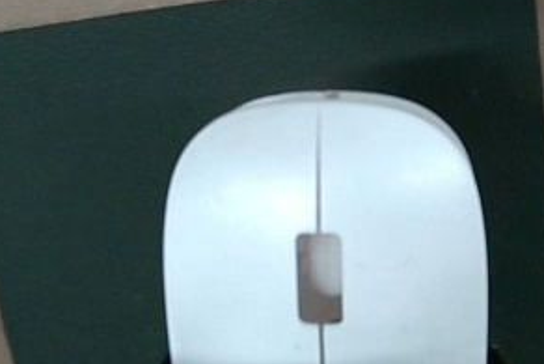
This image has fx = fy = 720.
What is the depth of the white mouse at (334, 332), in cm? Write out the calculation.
Physical span: about 5.7 cm
Edge pixels: (168, 332), (487, 332)
Span in the image = 487 - 168 = 319 px
Distance = focal length * physical span / span in the image = 720 * 5.7 / 319 = 12.9 cm
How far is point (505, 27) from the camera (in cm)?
18.9
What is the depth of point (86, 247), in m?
0.207
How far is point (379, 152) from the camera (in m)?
0.122
